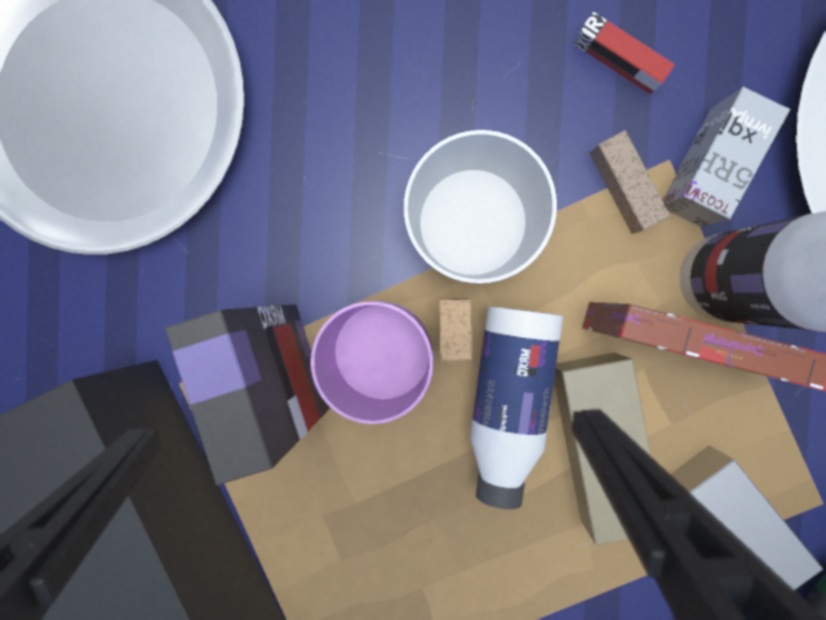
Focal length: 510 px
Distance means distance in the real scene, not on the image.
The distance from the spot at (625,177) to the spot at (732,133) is 2.4 in.
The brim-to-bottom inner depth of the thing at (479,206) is 2.5 in.
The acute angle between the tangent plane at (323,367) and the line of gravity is 1°.
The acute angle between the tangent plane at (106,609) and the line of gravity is 90°.
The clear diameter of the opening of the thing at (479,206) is 3.2 in.
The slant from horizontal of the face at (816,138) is 23°.
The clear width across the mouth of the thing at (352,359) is 2.7 in.
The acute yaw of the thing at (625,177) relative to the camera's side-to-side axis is 62°.
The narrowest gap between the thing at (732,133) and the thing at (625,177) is 0.2 in.
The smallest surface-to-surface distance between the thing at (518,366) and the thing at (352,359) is 1.2 in.
